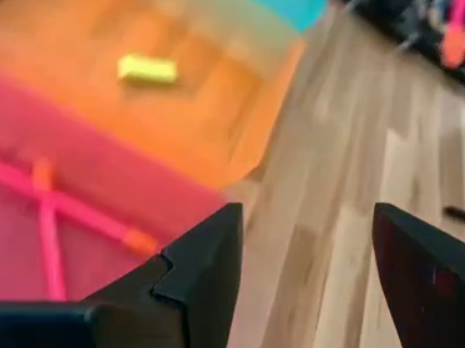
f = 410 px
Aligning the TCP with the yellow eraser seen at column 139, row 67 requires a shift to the left.
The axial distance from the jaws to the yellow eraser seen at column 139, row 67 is 27.0 centimeters.
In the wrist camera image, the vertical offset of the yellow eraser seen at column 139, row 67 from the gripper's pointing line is 0.4 centimeters up.
